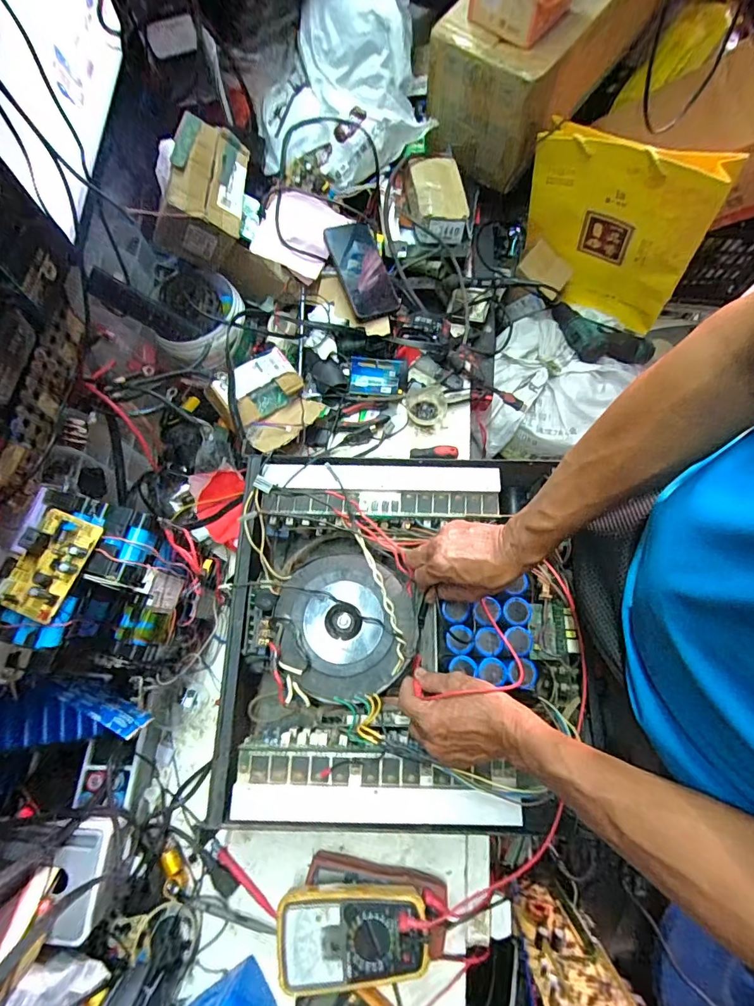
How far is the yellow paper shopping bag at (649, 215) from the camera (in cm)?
83.2
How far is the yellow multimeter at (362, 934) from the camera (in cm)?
51.1
